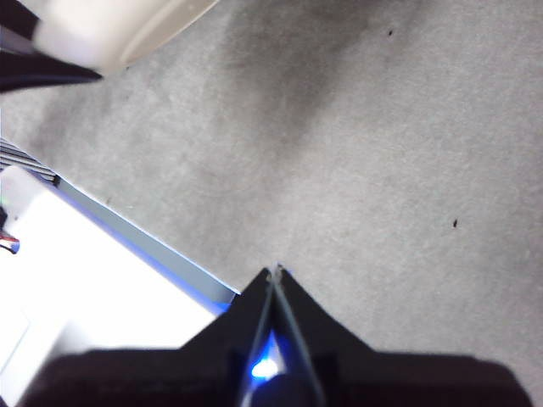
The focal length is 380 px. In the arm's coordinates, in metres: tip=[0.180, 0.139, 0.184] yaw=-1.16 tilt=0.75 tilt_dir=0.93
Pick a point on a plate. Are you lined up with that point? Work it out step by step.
Plate: at (119, 25)
Spot straight below the gripper: (374, 293)
Offset right in the image ~ -0.085 m
Offset up in the image ~ 0.125 m
Image right, in the arm's axes = (cos(yaw), sin(yaw)) = (cos(-1.16), sin(-1.16)) = (0.399, -0.917)
Image up, in the arm's axes = (-sin(yaw), cos(yaw)) = (0.917, 0.399)
Move = offset right * image right + offset up * image up = -0.085 * (0.399, -0.917) + 0.125 * (0.917, 0.399) = (0.081, 0.128) m
Goal = tip + move = (0.180, 0.139) + (0.081, 0.128) = (0.261, 0.267) m
Distance to move = sqrt(0.081**2 + 0.128**2) = 0.151 m
Lined up (within 0.02 m)? 0.151 >= 0.02, so no
